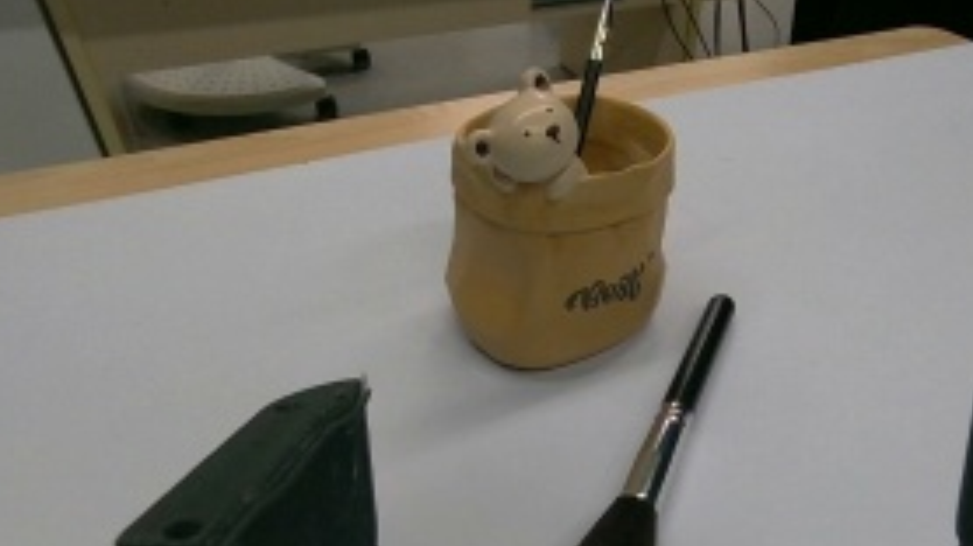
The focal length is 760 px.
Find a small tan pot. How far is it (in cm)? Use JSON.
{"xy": [554, 278], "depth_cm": 25.8}
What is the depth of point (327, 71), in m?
2.082
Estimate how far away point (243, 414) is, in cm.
26.4
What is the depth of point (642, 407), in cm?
27.6
